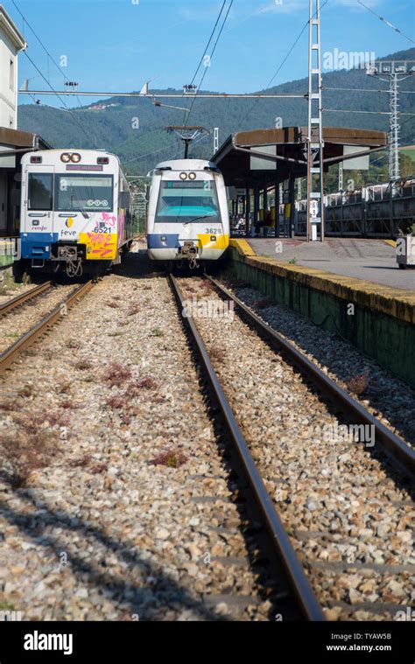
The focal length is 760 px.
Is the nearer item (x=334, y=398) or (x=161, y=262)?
(x=334, y=398)

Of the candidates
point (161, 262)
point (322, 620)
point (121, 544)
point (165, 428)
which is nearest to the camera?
point (322, 620)

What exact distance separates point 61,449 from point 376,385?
3.52m

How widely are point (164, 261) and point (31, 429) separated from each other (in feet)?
51.1

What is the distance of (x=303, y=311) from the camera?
13148 millimetres

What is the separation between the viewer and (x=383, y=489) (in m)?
4.91

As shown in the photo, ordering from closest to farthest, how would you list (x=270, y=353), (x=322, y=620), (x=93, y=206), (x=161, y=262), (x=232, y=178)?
1. (x=322, y=620)
2. (x=270, y=353)
3. (x=93, y=206)
4. (x=161, y=262)
5. (x=232, y=178)

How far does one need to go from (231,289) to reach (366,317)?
9902 millimetres

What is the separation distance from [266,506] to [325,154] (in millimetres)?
27882

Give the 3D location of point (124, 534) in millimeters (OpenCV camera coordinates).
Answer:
(-460, 1129, 4215)

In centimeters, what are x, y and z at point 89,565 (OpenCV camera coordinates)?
(-60, 118, 383)

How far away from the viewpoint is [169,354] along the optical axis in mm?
9914

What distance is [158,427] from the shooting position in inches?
253

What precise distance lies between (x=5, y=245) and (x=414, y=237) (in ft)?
30.9

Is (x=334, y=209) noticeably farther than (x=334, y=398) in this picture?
Yes

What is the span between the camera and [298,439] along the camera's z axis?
6055 millimetres

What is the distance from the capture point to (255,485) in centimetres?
468

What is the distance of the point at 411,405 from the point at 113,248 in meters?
12.8

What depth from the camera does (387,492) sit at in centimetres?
485

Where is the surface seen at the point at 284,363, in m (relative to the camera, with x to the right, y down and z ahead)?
(0.94, 0.38, 9.20)

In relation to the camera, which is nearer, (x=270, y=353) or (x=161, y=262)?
(x=270, y=353)

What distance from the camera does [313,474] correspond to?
5.22m

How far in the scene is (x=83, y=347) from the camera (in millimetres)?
10516
